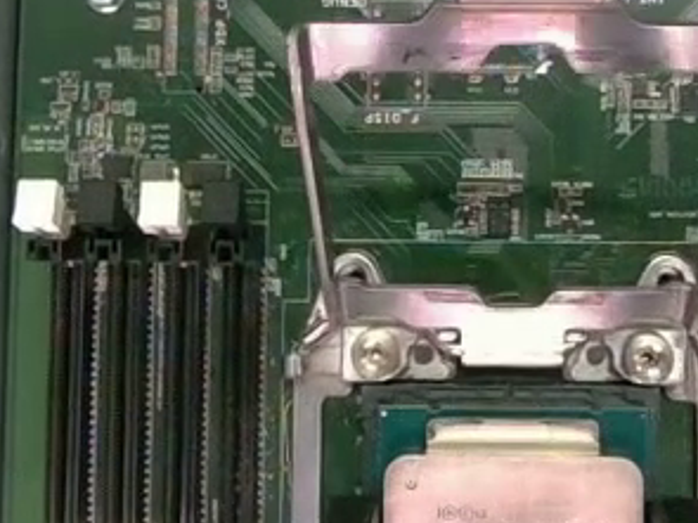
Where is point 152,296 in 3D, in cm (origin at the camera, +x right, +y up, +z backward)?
(-3.4, -0.6, -17.1)

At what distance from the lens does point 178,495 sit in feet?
0.567

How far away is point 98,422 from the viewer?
0.174 metres

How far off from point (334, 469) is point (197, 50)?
0.257 feet

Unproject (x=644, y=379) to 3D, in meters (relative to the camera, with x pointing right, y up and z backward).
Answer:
(0.050, -0.020, -0.158)

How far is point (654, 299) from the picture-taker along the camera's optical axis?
160 mm

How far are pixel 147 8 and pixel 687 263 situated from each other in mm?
108

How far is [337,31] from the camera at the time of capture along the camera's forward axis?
0.164 metres

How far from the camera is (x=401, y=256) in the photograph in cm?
16.8

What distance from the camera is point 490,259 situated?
166mm

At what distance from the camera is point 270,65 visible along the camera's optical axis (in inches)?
6.69

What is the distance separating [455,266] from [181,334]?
5.0 centimetres

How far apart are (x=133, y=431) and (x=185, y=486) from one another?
1.3cm

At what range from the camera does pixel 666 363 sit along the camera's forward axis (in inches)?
6.17

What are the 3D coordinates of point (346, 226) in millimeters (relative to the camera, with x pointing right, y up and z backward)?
(0, 6, -169)

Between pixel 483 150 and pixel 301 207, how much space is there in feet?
0.112

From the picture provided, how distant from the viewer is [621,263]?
0.163 meters

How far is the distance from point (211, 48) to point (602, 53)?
0.071 m
